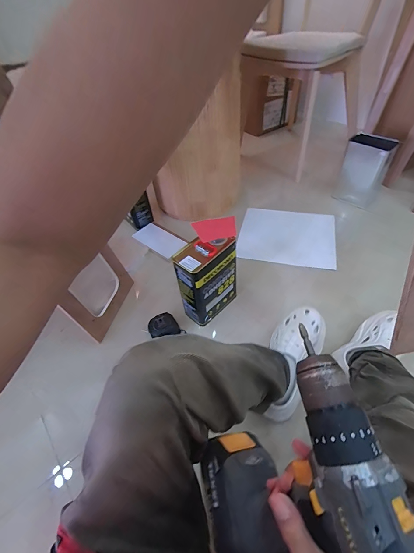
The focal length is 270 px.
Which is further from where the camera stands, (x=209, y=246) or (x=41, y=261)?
(x=209, y=246)

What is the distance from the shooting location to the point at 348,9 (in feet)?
3.959

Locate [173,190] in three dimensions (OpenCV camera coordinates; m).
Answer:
(-0.131, -0.341, 1.087)

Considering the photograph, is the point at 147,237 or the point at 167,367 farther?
the point at 147,237

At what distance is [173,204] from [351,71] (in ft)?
3.181

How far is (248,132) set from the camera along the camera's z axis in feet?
5.015

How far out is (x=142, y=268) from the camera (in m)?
1.020

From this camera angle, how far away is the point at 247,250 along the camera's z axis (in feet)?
3.383

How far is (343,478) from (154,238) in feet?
3.447

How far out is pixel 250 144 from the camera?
1474 millimetres

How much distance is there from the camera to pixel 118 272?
88.9 cm

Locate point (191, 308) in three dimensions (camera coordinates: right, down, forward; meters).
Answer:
(-0.046, 0.092, 0.796)

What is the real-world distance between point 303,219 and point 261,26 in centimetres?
135.0

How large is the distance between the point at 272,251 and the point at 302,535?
0.893 meters

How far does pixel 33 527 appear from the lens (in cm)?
55.6

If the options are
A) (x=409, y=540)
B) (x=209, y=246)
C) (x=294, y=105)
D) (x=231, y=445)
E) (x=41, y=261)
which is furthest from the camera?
(x=294, y=105)

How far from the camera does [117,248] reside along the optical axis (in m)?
1.348

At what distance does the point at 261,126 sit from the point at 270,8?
2.061ft

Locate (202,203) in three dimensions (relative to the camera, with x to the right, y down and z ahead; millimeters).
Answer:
(-18, -293, 1095)

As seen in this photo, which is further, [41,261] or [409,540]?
[409,540]

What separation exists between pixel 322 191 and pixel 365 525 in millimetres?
1650

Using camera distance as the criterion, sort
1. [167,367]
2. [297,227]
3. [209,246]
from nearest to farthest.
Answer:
[167,367] < [209,246] < [297,227]

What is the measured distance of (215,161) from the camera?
3.300ft
